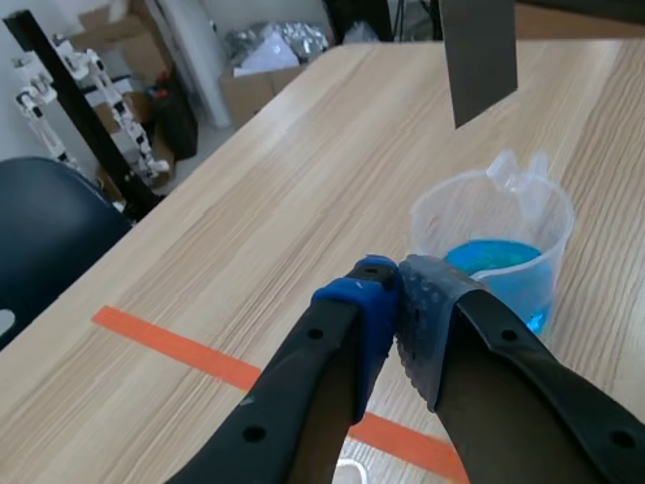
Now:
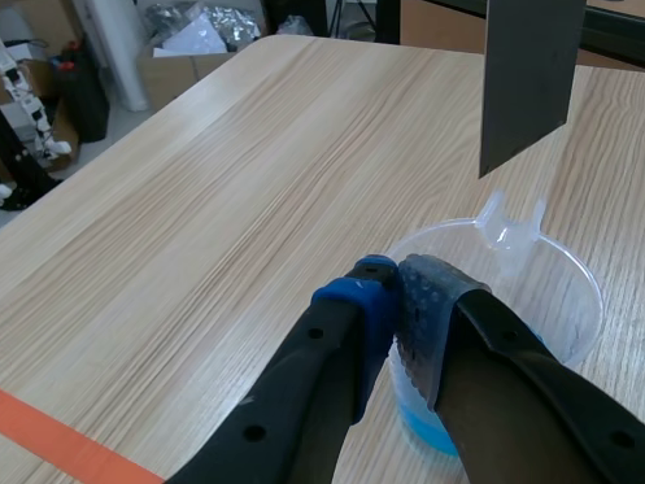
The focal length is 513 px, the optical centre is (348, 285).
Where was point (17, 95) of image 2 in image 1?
[123, 124]
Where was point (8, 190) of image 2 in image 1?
[121, 206]
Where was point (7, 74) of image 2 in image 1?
[115, 107]
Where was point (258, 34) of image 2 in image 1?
[326, 44]
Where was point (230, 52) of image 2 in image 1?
[301, 64]
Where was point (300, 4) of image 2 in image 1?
[364, 10]
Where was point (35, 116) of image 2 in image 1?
[139, 140]
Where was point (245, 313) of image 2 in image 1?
[325, 264]
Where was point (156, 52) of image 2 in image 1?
[236, 72]
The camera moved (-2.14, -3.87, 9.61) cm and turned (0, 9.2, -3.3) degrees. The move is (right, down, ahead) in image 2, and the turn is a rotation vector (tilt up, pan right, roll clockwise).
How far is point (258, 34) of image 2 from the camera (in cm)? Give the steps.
In image 1: (326, 44)
Lens distortion: small
Corrected for the turn = (326, 44) rotated by (0, -9.2, 3.3) degrees = (257, 36)
Disparity in y = 36 - 34 = 2 px, too small to triangulate
Depth ≈ 210.9 cm
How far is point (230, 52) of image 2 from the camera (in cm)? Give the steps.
In image 1: (301, 64)
Lens distortion: small
Corrected for the turn = (301, 64) rotated by (0, -9.2, 3.3) degrees = (229, 53)
Disparity in x = 229 - 230 = -1 px, too small to triangulate
Depth ≈ 203.8 cm
